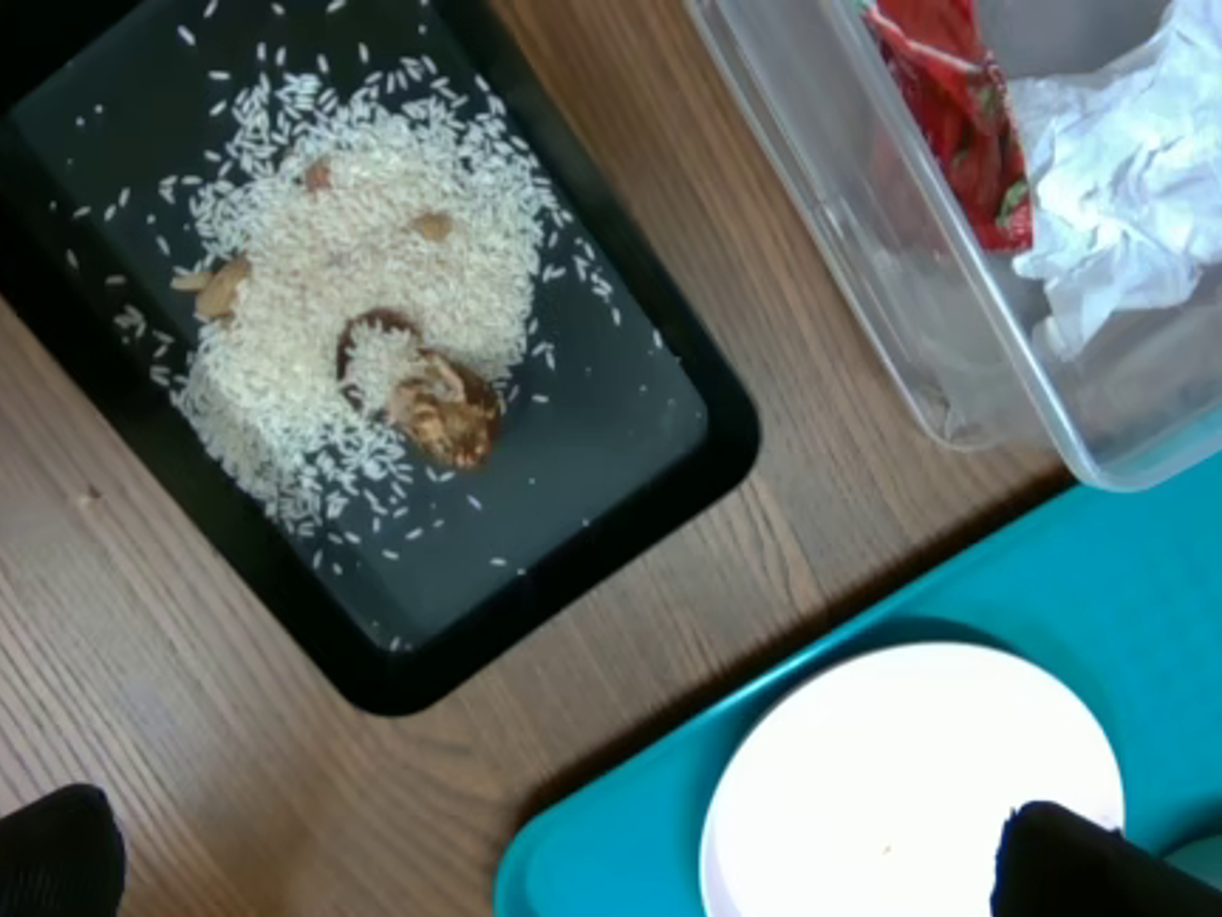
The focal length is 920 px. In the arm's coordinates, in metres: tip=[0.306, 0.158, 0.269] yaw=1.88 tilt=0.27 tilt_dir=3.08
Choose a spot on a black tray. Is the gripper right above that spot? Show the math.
Black tray: at (46, 108)
Where the gripper would land: (493, 458)
Error right in the picture ≈ -0.156 m
Error up in the picture ≈ 0.125 m
Picture right, in the arm's axes = (cos(yaw), sin(yaw)) = (cos(1.88), sin(1.88)) = (-0.304, 0.953)
Picture up, in the arm's axes = (-sin(yaw), cos(yaw)) = (-0.953, -0.304)
Move = error right · picture right + error up · picture up = -0.156 · (-0.304, 0.953) + 0.125 · (-0.953, -0.304) = (-0.072, -0.187) m
Target = tip + move = (0.306, 0.158) + (-0.072, -0.187) = (0.234, -0.029) m
Distance to move = √((-0.072)² + (-0.187)²) = 0.200 m
Lined up (within 0.02 m)? 0.200 ≥ 0.02, so no
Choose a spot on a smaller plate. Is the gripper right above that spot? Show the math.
Smaller plate: at (883, 774)
Where the gripper would land: (493, 458)
Error right in the picture ≈ 0.170 m
Error up in the picture ≈ -0.140 m
Picture right, in the arm's axes = (cos(yaw), sin(yaw)) = (cos(1.88), sin(1.88)) = (-0.304, 0.953)
Picture up, in the arm's axes = (-sin(yaw), cos(yaw)) = (-0.953, -0.304)
Move = error right · picture right + error up · picture up = 0.170 · (-0.304, 0.953) + (-0.140) · (-0.953, -0.304) = (0.082, 0.205) m
Target = tip + move = (0.306, 0.158) + (0.082, 0.205) = (0.388, 0.363) m
Distance to move = √(0.082² + 0.205²) = 0.221 m
Lined up (within 0.02 m)? 0.221 ≥ 0.02, so no
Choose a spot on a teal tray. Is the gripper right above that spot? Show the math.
Teal tray: at (1212, 598)
Where the gripper would land: (493, 458)
Error right in the picture ≈ 0.316 m
Error up in the picture ≈ -0.063 m
Picture right, in the arm's axes = (cos(yaw), sin(yaw)) = (cos(1.88), sin(1.88)) = (-0.304, 0.953)
Picture up, in the arm's axes = (-sin(yaw), cos(yaw)) = (-0.953, -0.304)
Move = error right · picture right + error up · picture up = 0.316 · (-0.304, 0.953) + (-0.063) · (-0.953, -0.304) = (-0.036, 0.320) m
Target = tip + move = (0.306, 0.158) + (-0.036, 0.320) = (0.270, 0.478) m
Distance to move = √((-0.036)² + 0.320²) = 0.322 m
Lined up (within 0.02 m)? 0.322 ≥ 0.02, so no
